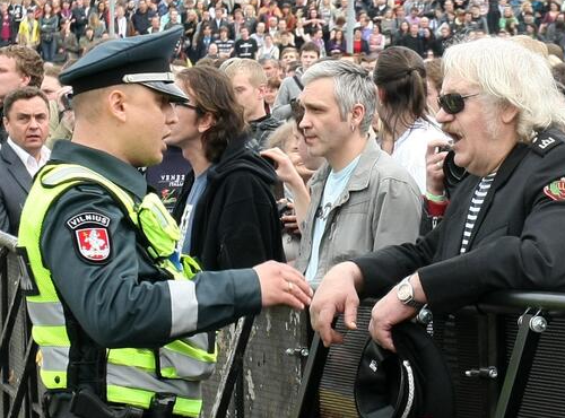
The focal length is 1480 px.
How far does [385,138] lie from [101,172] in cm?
349

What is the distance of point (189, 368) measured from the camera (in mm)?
3847

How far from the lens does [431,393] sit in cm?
352

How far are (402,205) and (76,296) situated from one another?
6.74 ft

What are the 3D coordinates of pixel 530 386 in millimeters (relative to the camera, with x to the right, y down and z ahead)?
(580, 416, 3473)

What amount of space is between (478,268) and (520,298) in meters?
0.14

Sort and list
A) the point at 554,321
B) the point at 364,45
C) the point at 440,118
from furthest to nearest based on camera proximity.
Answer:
1. the point at 364,45
2. the point at 440,118
3. the point at 554,321

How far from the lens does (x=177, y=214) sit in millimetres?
6496

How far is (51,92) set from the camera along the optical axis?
10.1 m

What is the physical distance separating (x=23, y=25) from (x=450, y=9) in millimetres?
10925

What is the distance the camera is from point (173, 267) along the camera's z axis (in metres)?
3.86

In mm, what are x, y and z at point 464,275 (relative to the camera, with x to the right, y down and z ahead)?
(434, 157, 3532)

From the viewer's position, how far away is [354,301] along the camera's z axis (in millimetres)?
3915

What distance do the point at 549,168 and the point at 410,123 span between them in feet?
10.7

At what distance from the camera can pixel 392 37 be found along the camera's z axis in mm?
32905

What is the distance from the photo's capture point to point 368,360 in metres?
3.71

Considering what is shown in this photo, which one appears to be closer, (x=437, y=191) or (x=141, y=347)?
(x=141, y=347)

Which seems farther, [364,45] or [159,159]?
[364,45]

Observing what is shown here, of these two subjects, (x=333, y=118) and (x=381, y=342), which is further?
(x=333, y=118)

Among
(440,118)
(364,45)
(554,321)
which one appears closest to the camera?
(554,321)

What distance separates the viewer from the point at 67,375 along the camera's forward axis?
380 cm

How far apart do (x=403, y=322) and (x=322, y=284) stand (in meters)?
0.40

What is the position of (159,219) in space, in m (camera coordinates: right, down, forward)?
(-0.31, 0.03, 3.79)
